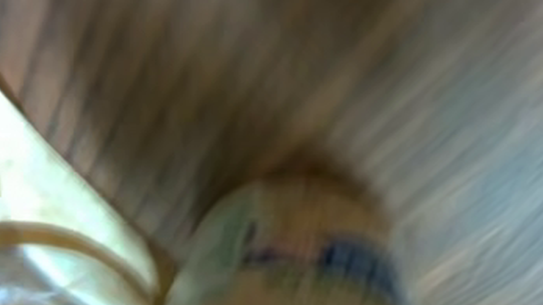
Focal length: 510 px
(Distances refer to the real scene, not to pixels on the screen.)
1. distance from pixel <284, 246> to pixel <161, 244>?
~0.066 m.
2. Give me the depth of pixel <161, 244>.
~0.165 m.
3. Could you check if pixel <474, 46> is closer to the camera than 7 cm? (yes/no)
No.
